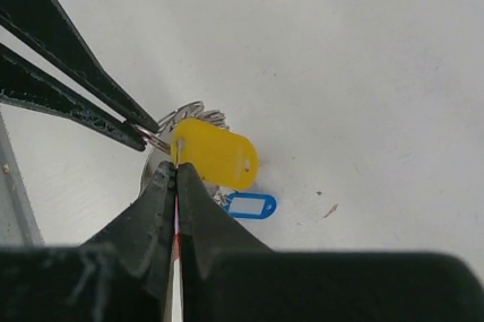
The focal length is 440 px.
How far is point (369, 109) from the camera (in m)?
0.368
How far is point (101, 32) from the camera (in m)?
0.448
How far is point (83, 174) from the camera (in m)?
0.402
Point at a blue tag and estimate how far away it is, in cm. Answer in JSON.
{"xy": [245, 206], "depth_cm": 35.4}
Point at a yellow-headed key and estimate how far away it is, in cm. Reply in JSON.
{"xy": [223, 156], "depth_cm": 16.8}
